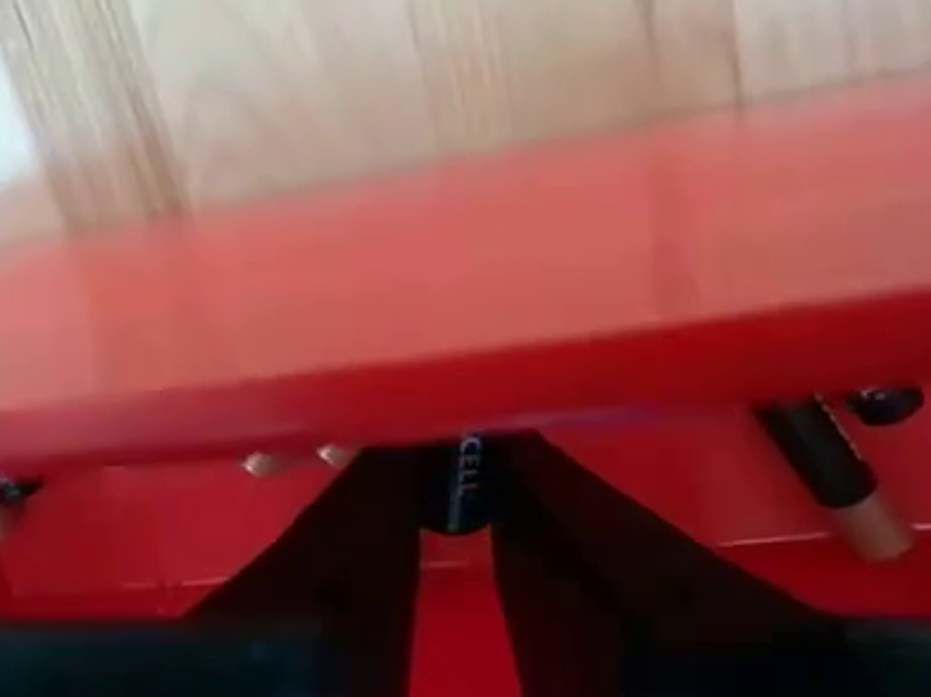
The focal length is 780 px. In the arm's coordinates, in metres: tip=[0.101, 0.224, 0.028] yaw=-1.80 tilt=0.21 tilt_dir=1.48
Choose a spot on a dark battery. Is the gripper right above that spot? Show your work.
Dark battery: pixel (458, 486)
Spot straight below the gripper: (463, 452)
Offset right in the image ≈ 0.001 m
Offset up in the image ≈ 0.002 m
Image right, in the arm's axes = (cos(yaw), sin(yaw)) = (cos(-1.80), sin(-1.80)) = (-0.227, -0.974)
Image up, in the arm's axes = (-sin(yaw), cos(yaw)) = (0.974, -0.227)
Move = offset right × image right + offset up × image up = 0.001 × (-0.227, -0.974) + 0.002 × (0.974, -0.227) = (0.002, -0.001) m
Goal = tip + move = (0.101, 0.224) + (0.002, -0.001) = (0.103, 0.223) m
Distance to move = √(0.002² + (-0.001)²) = 0.002 m
Lined up (within 0.02 m)? 0.002 < 0.02, so yes
